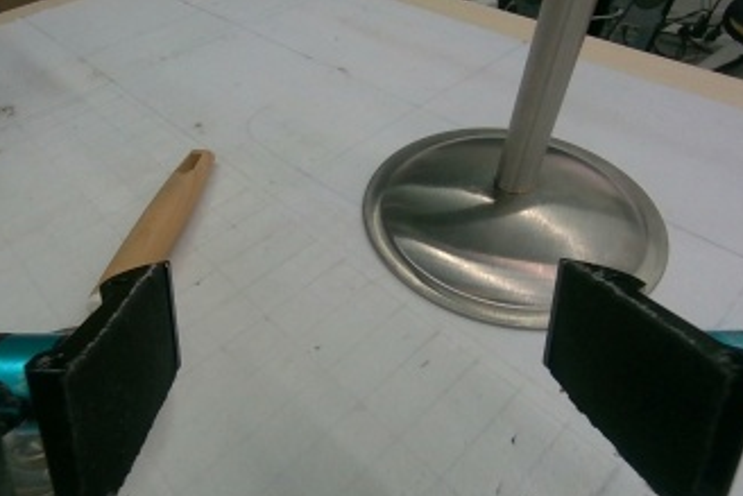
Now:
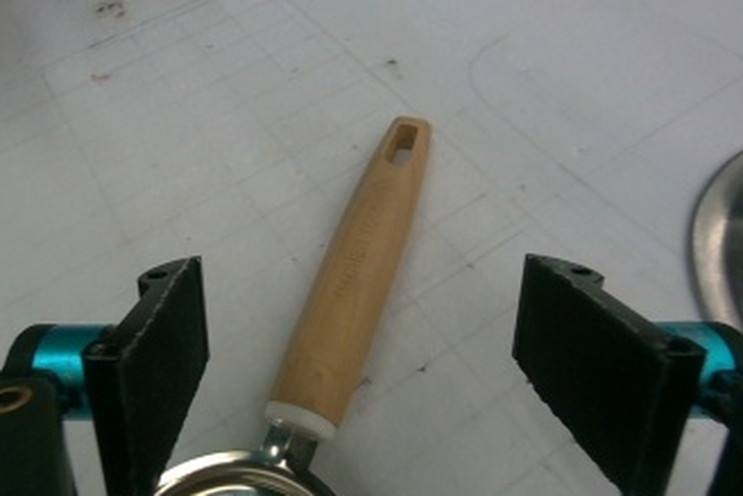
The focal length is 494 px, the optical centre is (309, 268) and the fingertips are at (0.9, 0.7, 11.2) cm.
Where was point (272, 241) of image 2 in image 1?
[108, 229]
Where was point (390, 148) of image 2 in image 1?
[183, 166]
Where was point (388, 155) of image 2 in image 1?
[181, 169]
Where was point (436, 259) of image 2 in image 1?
[212, 225]
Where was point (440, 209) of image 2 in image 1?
[218, 199]
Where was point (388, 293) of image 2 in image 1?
[174, 241]
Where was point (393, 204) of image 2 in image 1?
[176, 195]
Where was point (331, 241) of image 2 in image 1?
[137, 221]
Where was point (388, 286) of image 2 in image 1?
[173, 237]
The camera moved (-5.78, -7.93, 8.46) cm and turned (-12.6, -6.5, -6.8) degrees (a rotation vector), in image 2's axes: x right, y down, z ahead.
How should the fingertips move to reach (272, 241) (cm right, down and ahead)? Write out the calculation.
In image 1: (108, 229)
Lens distortion: small
Corrected for the turn = (108, 229) rotated by (12.6, 6.5, 6.8) degrees = (175, 99)
Disparity in y = 99 − 241 = -142 px
Pixels from centre = 99 − 268 = -169 px
Depth = (focal length × move down − pixels from centre × move ahead) ÷ disparity = (494 × (-7.93) − (-169) × 8.46) ÷ (-142) = (-3917.42 − (-1429.74)) ÷ (-142) = -2487.68 ÷ (-142) = 17.5 cm
Right of the camera = (x − centre x) × depth ÷ focal length = (272 − 309) × 17.5 ÷ 494 = -1.3 cm
Down from the camera = (y − centre y) × depth ÷ focal length = (241 − 268) × 17.5 ÷ 494 = -1.0 cm
Offset = (right, down, depth) − fingertips = (-1.3, -1.0, 17.5) − (0.9, 0.7, 11.2) = (-2.2, -1.7, 6.3) cm
Between the fingers? no
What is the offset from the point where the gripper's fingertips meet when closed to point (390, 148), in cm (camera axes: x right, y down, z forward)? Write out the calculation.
In image 1: (183, 166)
Lens distortion: small
Corrected for the turn = (183, 166) rotated by (12.6, 6.5, 6.8) degrees = (254, 37)
Disparity in x = 254 − 390 = -136 px
Pixels from centre = 254 − 309 = -55 px
Depth = (focal length × move right − pixels from centre × move ahead) ÷ disparity = (494 × (-5.78) − (-55) × 8.46) ÷ (-136) = (-2855.32 − (-465.3)) ÷ (-136) = -2390.02 ÷ (-136) = 17.6 cm
Right of the camera = (x − centre x) × depth ÷ focal length = (390 − 309) × 17.6 ÷ 494 = 2.9 cm
Down from the camera = (y − centre y) × depth ÷ focal length = (148 − 268) × 17.6 ÷ 494 = -4.3 cm
Offset = (right, down, depth) − fingertips = (2.9, -4.3, 17.6) − (0.9, 0.7, 11.2) = (2.0, -5.0, 6.4) cm
Between the fingers? no
